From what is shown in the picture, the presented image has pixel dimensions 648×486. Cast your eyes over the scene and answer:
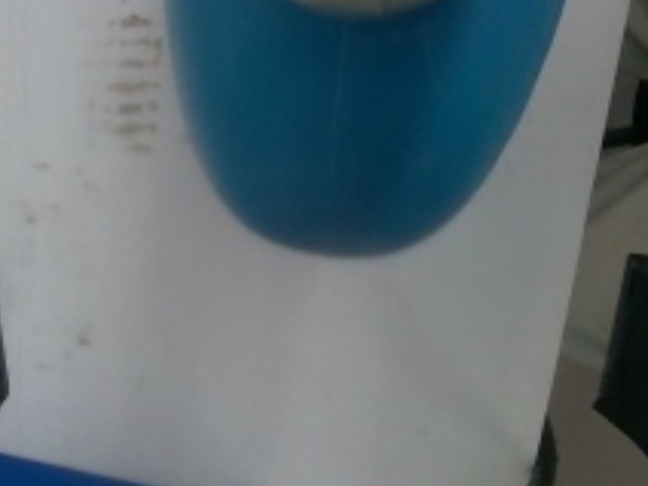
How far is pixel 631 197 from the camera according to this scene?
1.588 feet

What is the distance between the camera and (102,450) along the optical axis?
0.383 m

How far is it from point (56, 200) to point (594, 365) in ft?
1.287

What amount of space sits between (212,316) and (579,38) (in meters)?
0.231

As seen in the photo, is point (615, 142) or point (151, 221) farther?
point (615, 142)

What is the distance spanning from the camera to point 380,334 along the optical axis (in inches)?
14.24

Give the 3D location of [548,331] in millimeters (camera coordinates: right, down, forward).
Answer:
(113, 46, 357)

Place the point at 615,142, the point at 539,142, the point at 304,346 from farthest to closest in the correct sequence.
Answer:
the point at 615,142 > the point at 304,346 > the point at 539,142

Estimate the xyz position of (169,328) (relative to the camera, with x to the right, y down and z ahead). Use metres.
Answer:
(-0.088, 0.048, 0.368)

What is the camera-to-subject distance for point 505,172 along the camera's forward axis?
34.5 cm

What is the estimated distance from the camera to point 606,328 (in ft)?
1.579

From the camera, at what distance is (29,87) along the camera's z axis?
35.0 centimetres

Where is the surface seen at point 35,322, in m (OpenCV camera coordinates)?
(-0.170, 0.047, 0.372)

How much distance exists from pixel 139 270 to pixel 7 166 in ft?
0.315

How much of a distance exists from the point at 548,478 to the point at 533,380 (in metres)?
0.050

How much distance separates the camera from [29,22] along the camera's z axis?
34.4 cm

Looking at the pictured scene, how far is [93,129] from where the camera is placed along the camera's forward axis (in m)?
0.352

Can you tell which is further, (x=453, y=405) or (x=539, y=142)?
(x=453, y=405)

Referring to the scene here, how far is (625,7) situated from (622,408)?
0.286 metres

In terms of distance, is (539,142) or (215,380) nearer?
(539,142)

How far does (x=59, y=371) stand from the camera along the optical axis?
37.6 centimetres

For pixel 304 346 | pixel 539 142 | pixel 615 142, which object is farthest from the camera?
pixel 615 142

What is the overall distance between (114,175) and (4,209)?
0.071 meters
